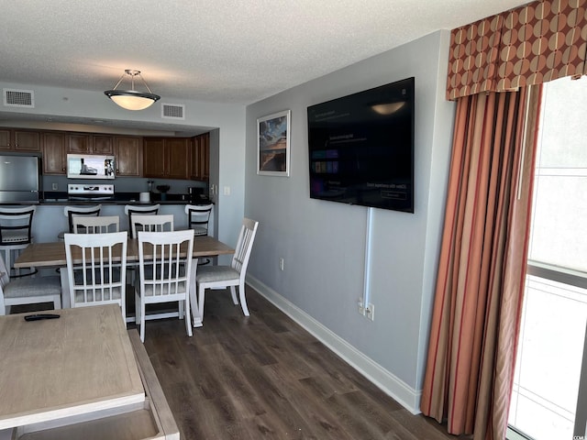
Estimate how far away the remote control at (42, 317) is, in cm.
191.1
